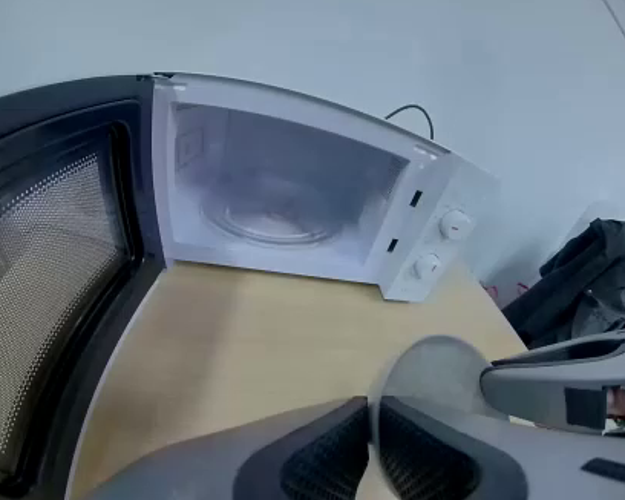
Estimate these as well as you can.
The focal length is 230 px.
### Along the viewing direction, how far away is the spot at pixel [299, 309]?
Looks like 0.31 meters.

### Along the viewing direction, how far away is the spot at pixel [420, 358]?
Looks like 0.11 meters.

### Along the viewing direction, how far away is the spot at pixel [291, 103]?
Looks like 0.22 meters.

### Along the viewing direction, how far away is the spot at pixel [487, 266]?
Looks like 1.09 meters.

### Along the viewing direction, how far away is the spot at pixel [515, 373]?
Looks like 0.08 meters.

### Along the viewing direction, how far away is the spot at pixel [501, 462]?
Looks like 0.03 meters.

